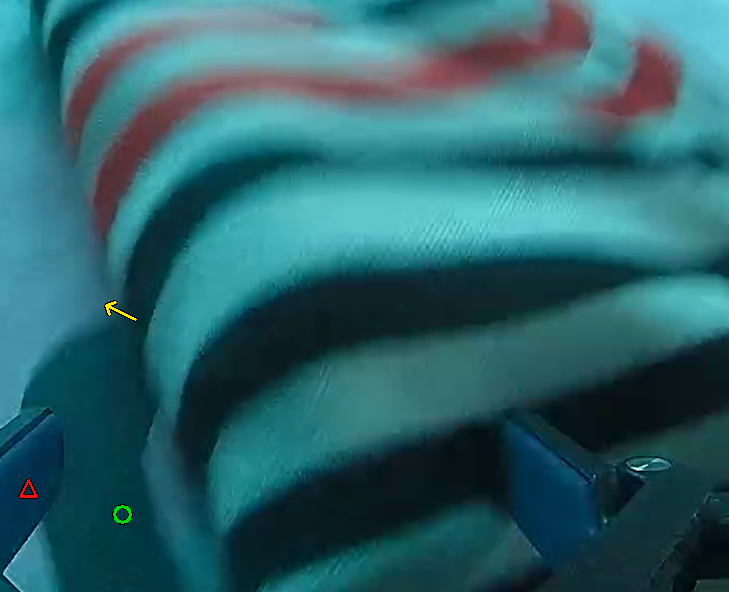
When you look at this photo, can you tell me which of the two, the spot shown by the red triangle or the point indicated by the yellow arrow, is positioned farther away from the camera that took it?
The point indicated by the yellow arrow
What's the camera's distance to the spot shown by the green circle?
~177mm
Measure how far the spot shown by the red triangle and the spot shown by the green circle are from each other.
~63mm
